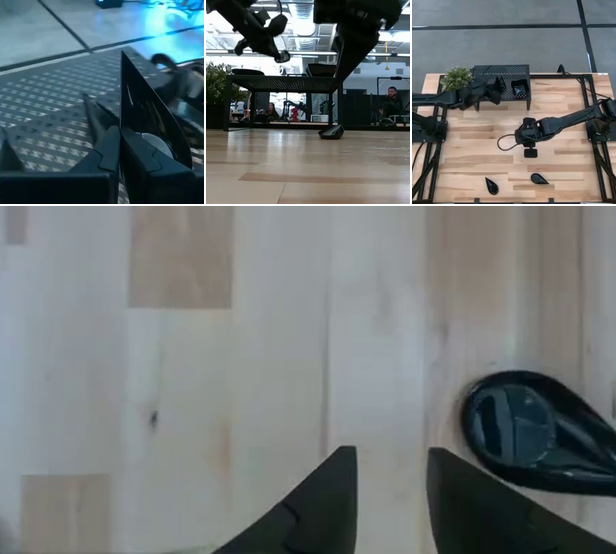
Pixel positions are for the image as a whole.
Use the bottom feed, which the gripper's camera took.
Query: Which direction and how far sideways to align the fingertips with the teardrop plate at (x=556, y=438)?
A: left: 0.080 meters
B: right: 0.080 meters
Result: B
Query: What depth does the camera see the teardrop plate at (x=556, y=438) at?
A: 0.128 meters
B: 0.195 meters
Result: B
